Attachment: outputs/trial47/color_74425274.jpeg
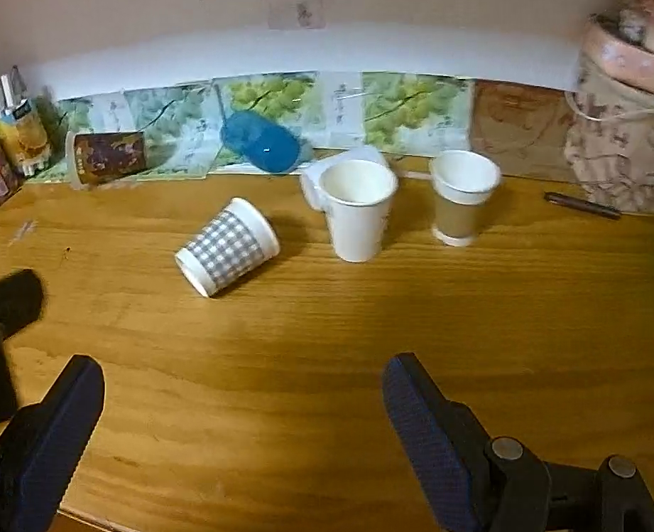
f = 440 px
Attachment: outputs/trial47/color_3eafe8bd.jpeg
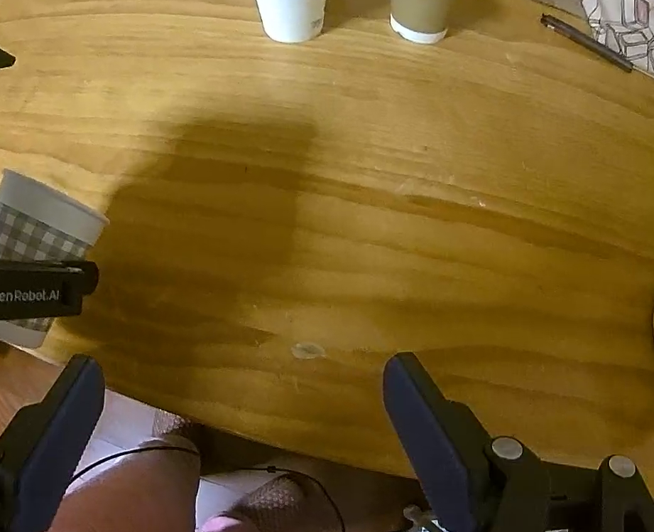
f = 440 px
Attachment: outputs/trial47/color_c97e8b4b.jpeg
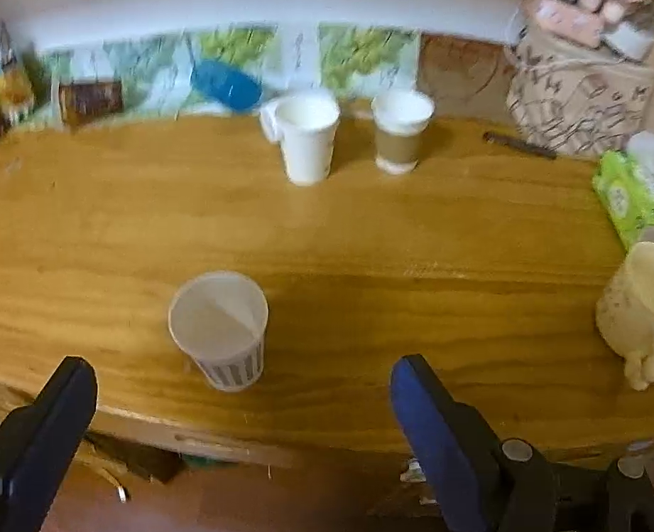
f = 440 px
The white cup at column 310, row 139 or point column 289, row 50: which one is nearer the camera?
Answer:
the white cup at column 310, row 139
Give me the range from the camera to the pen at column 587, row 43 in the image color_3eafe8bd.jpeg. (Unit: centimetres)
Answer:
35.2 cm
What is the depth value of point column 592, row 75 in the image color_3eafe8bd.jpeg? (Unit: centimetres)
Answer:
34.3 cm
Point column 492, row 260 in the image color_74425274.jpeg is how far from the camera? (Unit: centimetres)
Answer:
44.4 cm
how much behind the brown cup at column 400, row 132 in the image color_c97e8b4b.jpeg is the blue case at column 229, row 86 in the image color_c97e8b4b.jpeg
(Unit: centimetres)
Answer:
10.1 cm
